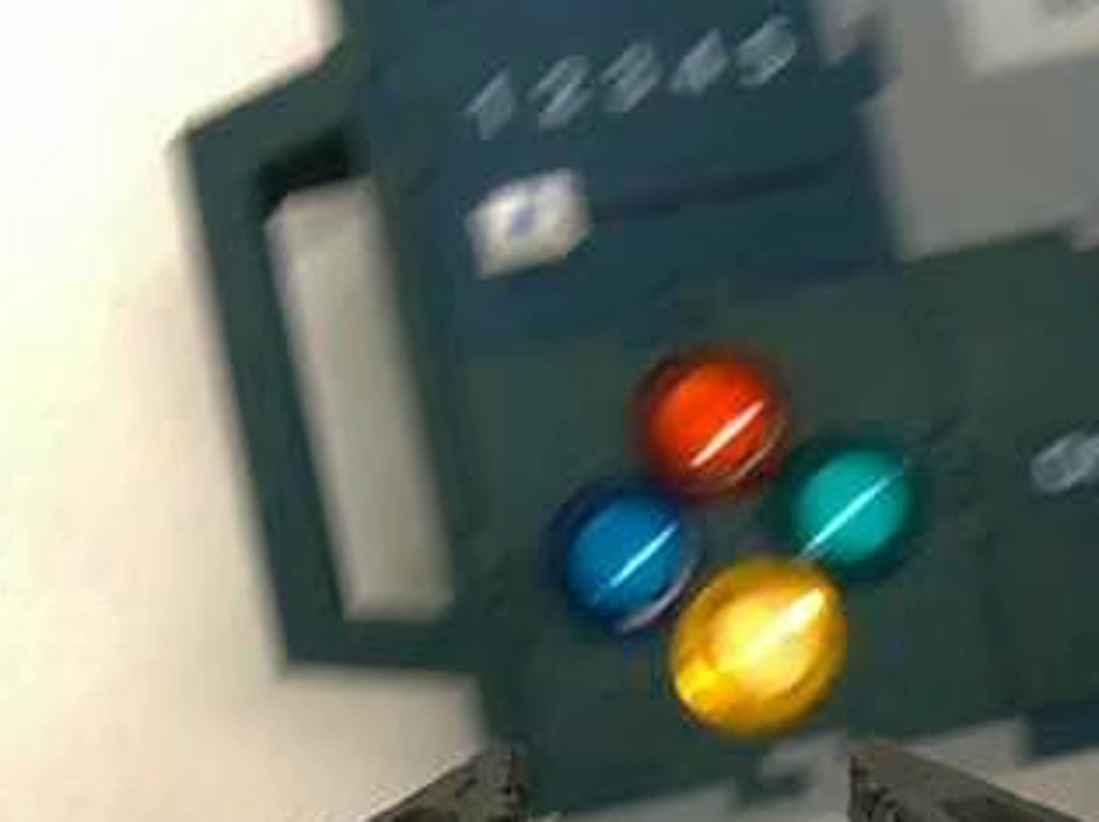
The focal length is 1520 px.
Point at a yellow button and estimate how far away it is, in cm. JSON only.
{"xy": [754, 652], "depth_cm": 30.9}
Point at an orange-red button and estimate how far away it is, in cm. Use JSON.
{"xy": [712, 411], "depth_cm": 31.2}
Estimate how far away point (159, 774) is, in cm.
39.8
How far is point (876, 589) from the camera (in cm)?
32.0
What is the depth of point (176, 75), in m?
0.41
